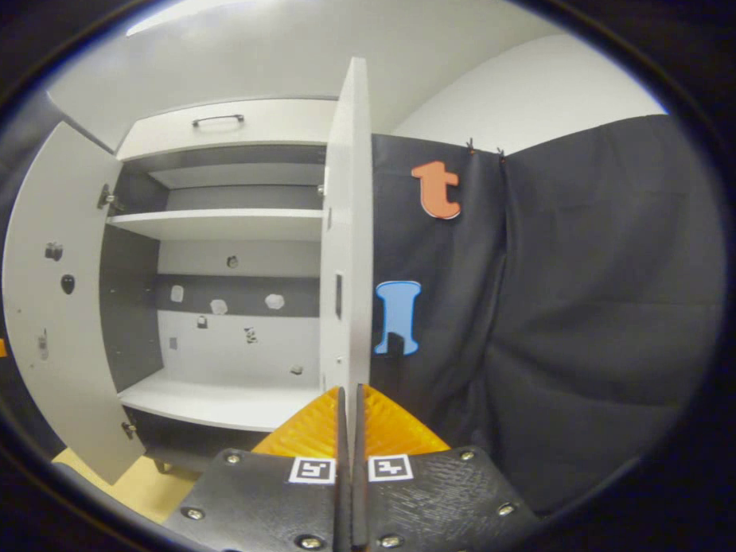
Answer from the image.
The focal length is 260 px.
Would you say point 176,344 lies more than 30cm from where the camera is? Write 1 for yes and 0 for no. 1
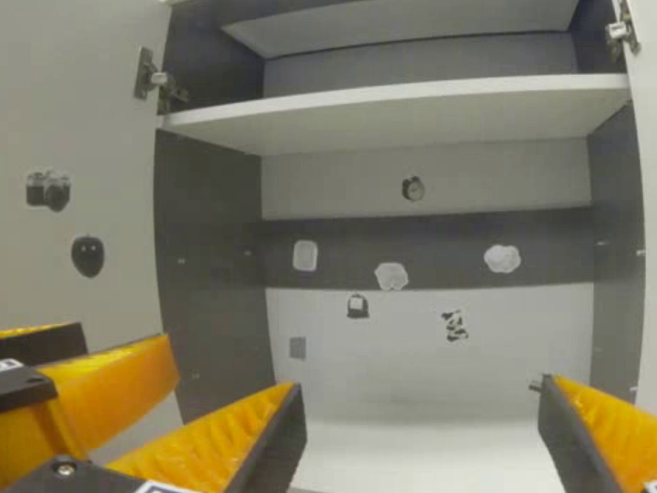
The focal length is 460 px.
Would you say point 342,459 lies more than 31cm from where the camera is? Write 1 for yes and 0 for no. 1
